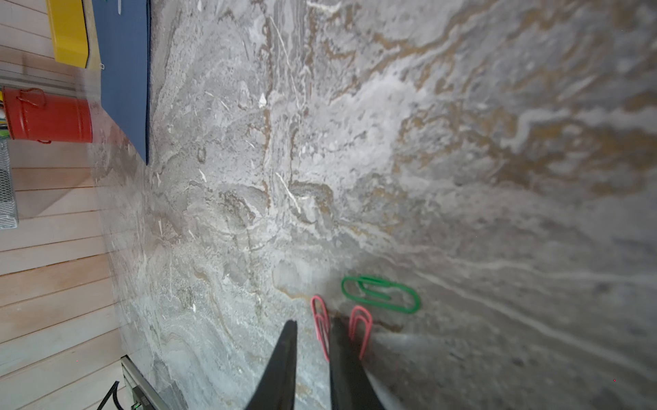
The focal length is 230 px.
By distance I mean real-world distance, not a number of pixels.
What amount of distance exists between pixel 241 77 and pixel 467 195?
4.60 inches

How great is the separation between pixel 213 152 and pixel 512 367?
165mm

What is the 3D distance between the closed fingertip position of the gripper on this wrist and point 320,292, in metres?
0.016

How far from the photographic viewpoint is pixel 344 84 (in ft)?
0.274

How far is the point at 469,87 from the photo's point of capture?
0.060m

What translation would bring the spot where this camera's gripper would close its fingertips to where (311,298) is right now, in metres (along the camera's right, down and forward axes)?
(-0.002, -0.011, 0.005)

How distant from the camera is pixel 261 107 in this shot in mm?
115

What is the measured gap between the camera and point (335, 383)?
0.227ft

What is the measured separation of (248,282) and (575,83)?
14.4 centimetres

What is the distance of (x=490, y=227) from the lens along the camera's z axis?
0.200 feet

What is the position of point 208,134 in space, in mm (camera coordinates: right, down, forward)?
(-70, -42, 151)

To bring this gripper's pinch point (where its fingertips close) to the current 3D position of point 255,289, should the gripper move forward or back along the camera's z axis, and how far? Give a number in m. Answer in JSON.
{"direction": "forward", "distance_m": 0.035}

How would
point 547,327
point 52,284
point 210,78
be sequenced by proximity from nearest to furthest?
point 547,327 < point 210,78 < point 52,284

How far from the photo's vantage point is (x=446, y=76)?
6.3 cm

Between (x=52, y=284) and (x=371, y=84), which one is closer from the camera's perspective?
(x=371, y=84)

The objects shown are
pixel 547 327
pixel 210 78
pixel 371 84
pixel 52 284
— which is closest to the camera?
pixel 547 327

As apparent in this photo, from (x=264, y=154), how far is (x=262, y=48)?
4.6 cm

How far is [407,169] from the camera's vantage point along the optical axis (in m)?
0.073

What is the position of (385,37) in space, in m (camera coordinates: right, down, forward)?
(0.022, -0.049, 0.073)

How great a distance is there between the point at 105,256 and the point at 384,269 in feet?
2.175

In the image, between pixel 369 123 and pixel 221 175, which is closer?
pixel 369 123

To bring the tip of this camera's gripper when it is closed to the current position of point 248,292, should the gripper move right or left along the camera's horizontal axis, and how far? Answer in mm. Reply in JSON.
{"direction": "left", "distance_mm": 40}

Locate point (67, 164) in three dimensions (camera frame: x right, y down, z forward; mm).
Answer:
(-509, -73, 470)

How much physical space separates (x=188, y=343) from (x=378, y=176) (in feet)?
0.788

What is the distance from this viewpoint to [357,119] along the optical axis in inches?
3.23

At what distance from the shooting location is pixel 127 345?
464mm

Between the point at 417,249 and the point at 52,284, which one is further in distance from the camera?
the point at 52,284
